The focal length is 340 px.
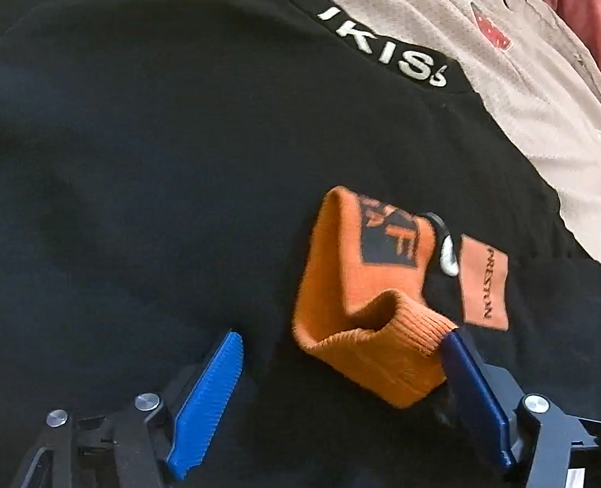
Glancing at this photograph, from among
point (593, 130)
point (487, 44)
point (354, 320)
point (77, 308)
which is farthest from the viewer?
point (593, 130)

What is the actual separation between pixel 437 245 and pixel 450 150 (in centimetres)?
6.2

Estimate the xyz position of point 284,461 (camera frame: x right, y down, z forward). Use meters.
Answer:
(-0.008, 0.078, 0.104)

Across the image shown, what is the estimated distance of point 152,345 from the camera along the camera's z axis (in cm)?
9.8

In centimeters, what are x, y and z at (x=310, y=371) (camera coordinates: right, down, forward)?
(0.3, 4.6, 11.7)

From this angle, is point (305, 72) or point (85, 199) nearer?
point (85, 199)

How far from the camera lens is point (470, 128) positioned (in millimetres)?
183

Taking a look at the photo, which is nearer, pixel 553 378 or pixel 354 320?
pixel 354 320

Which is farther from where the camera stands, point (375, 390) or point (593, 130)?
point (593, 130)

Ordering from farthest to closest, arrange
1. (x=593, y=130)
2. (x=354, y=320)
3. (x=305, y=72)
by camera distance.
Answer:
1. (x=593, y=130)
2. (x=305, y=72)
3. (x=354, y=320)

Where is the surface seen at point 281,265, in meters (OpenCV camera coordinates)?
(-0.007, 0.008, 0.123)

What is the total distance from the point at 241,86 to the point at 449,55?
6.58 inches

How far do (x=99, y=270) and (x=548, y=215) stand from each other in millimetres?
269

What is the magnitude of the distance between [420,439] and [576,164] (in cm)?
31.2

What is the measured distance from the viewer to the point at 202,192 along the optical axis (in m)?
0.12

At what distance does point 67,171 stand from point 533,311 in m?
0.24

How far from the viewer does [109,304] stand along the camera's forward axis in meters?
0.10

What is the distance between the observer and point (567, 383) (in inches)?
6.07

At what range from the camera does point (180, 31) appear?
124mm

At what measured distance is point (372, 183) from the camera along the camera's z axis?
0.15 m

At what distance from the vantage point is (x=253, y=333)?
0.11 meters

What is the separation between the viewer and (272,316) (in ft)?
0.38

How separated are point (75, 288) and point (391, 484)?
0.14 m
